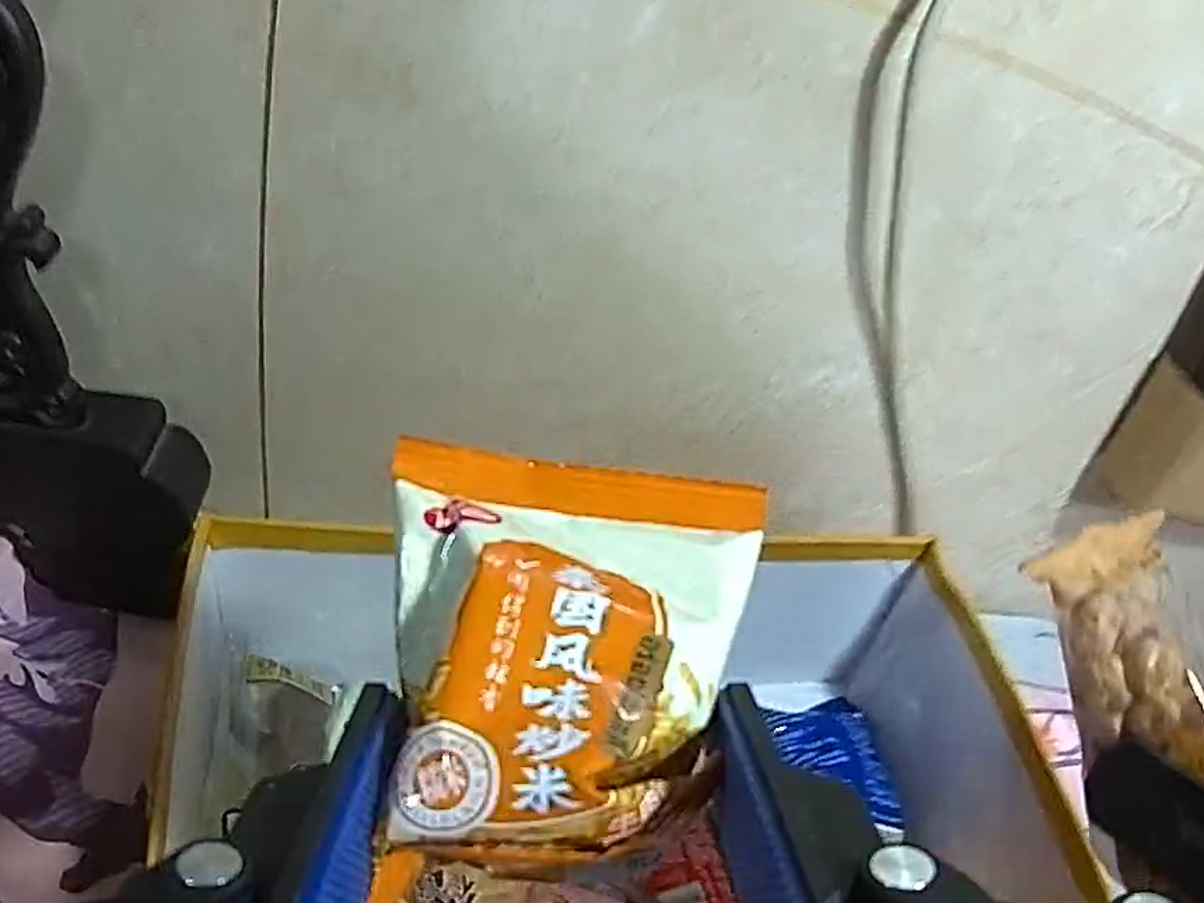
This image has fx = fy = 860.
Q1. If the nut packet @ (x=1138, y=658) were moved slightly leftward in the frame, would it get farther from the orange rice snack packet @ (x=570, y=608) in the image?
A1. No

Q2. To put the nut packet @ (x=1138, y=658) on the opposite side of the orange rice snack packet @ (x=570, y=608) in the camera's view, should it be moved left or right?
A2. Left

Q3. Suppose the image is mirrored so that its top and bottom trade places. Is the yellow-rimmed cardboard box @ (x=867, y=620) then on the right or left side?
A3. Right

